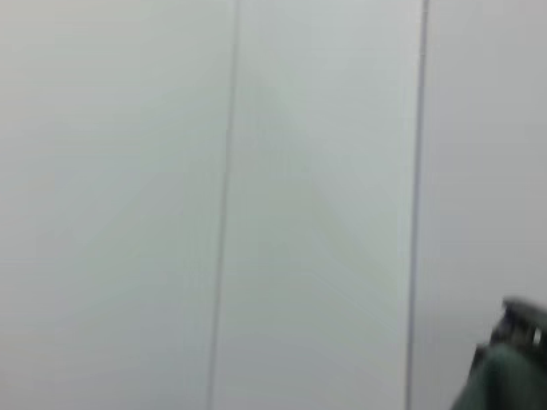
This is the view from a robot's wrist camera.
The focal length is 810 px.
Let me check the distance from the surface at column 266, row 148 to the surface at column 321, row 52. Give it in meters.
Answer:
approx 0.132 meters
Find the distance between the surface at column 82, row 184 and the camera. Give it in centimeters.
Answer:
It's about 56.0 centimeters away.
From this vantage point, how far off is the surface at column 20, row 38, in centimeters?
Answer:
Close to 53.0 centimeters.
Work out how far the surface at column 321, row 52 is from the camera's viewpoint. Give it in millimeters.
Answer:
The depth is 797 millimeters.
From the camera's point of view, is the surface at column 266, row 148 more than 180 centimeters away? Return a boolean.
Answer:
False
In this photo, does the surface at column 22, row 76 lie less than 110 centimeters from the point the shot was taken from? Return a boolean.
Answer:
True
